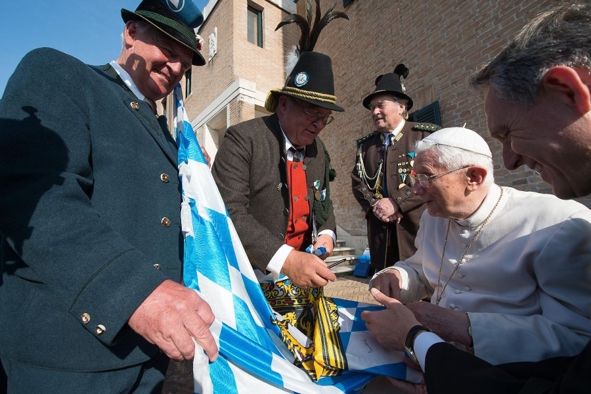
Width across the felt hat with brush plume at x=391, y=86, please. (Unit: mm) Just about 288 mm.
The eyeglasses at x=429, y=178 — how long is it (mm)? It measures roughly 160 mm.
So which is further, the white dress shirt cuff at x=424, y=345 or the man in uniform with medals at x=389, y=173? The man in uniform with medals, by depth.
